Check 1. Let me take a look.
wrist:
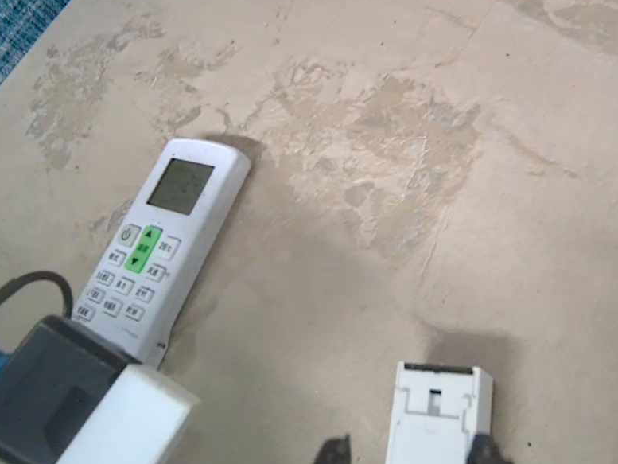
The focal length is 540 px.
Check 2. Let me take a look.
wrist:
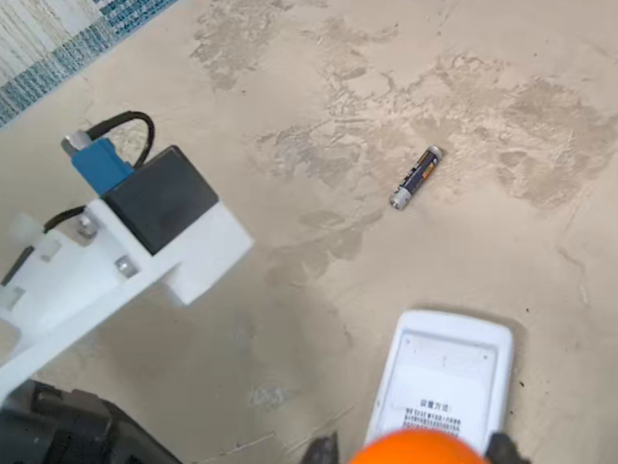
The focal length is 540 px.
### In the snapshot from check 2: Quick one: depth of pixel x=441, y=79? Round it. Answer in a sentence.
It's about 0.35 m away.

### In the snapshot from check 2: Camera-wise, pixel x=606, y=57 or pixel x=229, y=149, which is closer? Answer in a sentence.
Pretty sure it's pixel x=606, y=57.

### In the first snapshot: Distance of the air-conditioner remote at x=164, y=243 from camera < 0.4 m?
yes

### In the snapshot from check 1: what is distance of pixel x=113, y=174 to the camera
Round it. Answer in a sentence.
The depth is 0.36 m.

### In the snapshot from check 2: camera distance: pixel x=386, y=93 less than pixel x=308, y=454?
no

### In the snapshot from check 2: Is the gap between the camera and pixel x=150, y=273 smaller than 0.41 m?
yes

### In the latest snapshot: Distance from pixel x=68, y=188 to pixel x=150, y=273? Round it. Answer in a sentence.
It's about 0.28 m.

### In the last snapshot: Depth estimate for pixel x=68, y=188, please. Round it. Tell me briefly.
0.43 m, roughly.

